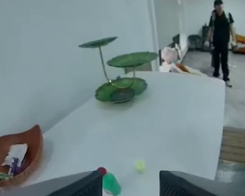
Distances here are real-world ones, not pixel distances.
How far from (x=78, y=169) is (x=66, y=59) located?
0.588 metres

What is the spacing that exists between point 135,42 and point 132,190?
53.16 inches

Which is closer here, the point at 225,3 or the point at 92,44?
the point at 92,44

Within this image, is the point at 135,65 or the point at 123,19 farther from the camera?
the point at 123,19

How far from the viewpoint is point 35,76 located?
57.7 centimetres

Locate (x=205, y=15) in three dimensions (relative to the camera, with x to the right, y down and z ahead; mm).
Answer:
(3085, -3205, 4154)

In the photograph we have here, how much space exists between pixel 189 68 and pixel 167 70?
20.43 inches

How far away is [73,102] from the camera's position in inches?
31.04

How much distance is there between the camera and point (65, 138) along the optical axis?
0.468m

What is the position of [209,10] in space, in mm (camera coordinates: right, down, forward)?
(3212, -3382, 3989)

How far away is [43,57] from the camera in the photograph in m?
0.598

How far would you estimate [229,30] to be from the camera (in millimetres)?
2089

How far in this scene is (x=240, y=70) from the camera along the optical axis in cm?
285.1

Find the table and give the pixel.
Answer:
(184, 116)

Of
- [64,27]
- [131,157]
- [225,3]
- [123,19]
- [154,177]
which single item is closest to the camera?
[154,177]

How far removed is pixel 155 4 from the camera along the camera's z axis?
7.410 feet

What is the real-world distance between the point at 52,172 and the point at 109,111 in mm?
309

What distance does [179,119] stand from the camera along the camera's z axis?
43.0cm
